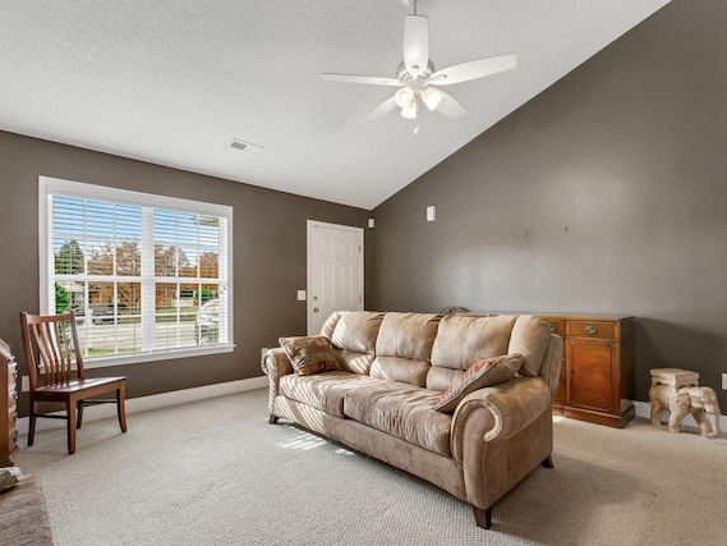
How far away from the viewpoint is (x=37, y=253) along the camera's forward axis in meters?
3.20

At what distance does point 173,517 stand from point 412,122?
3.90 metres

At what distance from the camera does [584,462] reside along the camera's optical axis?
8.57 feet

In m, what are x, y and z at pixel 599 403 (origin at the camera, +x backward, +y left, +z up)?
(-3.35, -2.06, -1.13)

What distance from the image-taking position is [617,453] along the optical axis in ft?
9.04

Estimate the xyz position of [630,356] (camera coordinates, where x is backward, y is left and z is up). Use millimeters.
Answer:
(-3558, -2467, -767)

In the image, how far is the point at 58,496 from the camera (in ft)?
7.14

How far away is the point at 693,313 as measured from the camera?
3.34 metres

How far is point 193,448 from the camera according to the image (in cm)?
286

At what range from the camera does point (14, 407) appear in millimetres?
2593

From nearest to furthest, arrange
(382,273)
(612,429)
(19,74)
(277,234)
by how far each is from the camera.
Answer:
(19,74) < (612,429) < (277,234) < (382,273)

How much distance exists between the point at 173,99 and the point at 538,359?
132 inches

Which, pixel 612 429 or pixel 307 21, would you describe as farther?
pixel 612 429

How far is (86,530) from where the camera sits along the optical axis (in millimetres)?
1874

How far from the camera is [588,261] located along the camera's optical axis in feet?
12.7

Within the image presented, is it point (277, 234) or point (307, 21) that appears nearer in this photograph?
point (307, 21)

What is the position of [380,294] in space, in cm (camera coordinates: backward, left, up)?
(-585, -25, -33)

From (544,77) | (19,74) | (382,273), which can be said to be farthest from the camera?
(382,273)

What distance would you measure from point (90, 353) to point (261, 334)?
69.0 inches

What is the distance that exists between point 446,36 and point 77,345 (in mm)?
4017

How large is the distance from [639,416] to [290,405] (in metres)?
3.18

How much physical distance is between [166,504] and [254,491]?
477mm
